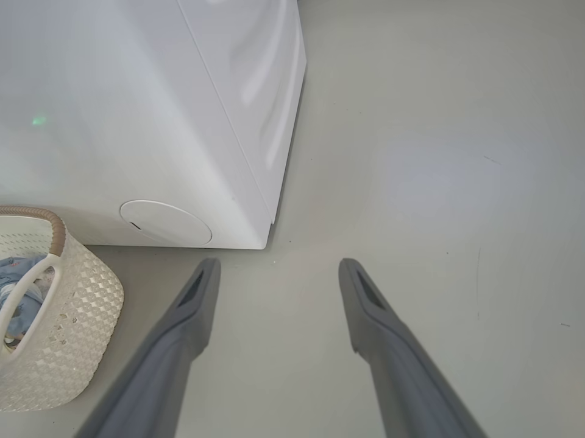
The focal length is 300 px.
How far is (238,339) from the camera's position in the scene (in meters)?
0.33

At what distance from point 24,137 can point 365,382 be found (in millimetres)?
372

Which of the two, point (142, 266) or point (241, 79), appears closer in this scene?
point (241, 79)

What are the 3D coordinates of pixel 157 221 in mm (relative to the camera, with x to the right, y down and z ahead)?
(-156, 3, 335)

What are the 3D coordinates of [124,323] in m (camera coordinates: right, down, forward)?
(-0.215, 0.134, 0.366)

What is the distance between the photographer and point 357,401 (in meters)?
0.27

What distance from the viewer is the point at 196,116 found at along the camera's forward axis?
0.679 ft

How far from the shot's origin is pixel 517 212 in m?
0.35

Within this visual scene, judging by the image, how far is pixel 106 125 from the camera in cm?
21.3

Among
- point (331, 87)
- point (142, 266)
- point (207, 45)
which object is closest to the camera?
point (207, 45)

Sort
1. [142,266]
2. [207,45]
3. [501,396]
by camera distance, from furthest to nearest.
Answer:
[142,266] > [501,396] > [207,45]

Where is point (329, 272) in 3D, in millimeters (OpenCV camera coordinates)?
(42, 61, 349)

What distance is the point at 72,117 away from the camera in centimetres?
20.9

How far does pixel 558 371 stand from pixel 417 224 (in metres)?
0.18

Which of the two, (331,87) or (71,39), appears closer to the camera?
(71,39)

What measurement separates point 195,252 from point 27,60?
0.28 m

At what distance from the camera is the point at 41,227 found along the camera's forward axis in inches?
13.60

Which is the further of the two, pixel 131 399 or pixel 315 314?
pixel 315 314

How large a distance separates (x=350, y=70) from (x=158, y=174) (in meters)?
0.45

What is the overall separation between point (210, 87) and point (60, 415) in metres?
0.39

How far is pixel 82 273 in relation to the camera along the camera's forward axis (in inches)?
12.08

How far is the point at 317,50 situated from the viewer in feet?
2.04

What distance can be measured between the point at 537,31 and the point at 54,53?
0.70m
